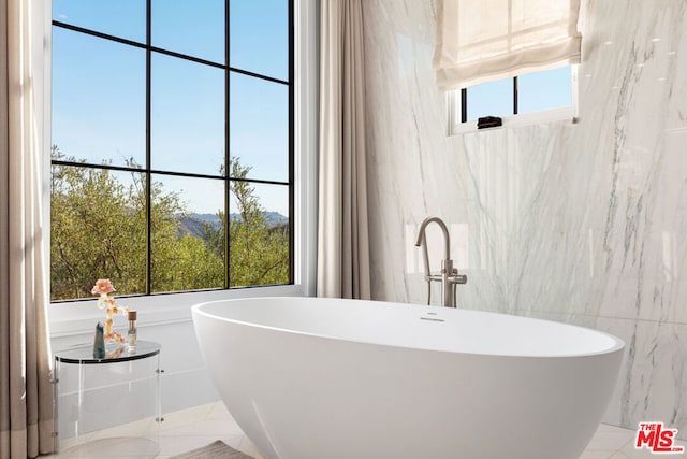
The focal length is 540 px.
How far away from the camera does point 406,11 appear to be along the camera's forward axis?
3.28 m

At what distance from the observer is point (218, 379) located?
2.06 m

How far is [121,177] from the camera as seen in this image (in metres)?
5.86

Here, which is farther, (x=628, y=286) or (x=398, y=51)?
(x=398, y=51)

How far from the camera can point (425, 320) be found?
243 centimetres

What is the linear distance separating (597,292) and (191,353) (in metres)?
2.01

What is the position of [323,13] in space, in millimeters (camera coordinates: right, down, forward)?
(-122, -1328, 3330)

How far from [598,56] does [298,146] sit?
1729mm

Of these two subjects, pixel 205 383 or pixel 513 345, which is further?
pixel 205 383

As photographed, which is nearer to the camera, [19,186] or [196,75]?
[19,186]

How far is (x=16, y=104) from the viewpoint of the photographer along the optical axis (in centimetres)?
209

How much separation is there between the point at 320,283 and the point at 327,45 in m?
1.46

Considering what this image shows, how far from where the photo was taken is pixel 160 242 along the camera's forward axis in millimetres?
6219

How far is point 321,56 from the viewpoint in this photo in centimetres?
336

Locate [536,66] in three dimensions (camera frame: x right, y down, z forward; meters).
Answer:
(0.94, -0.80, 2.65)

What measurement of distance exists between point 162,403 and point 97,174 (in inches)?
148

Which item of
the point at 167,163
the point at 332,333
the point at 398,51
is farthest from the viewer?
the point at 167,163

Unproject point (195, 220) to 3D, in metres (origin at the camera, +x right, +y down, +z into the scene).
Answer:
(-1.67, -0.10, 6.14)

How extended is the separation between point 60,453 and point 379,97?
2.53 m

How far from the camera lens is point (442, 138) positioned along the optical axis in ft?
10.1

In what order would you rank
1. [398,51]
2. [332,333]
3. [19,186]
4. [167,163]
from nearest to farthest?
[19,186] → [332,333] → [398,51] → [167,163]

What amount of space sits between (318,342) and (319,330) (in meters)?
1.01

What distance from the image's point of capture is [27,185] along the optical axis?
2127 millimetres
